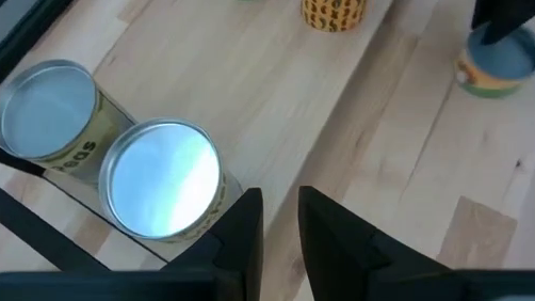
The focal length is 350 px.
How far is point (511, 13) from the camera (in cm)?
28.4
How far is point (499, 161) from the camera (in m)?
0.304
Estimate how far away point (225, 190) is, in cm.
19.8
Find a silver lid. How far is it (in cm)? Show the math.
Pixel: (160, 175)
Opposite edges: (99, 179), (220, 179)
Size in the image = 220 - 99 = 121 px
True size ≈ 6.8 cm
Depth = focal length × true size / size in the image = 350 × 6.8 / 121 = 19.7 cm
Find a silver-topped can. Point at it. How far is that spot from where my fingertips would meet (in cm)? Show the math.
Where the fingertips would meet: pixel (279, 203), depth ≈ 11.0 cm
Silver-topped can: pixel (60, 122), depth ≈ 20.8 cm
Forward = object depth - fingertip depth = 20.8 - 11.0 = 9.8 cm
Right of the fingertips ≈ -12.4 cm
Down from the fingertips ≈ -3.1 cm
Distance = √(forward² + right² + down²) = √(9.8² + (-12.4)² + (-3.1)²) = 16.1 cm
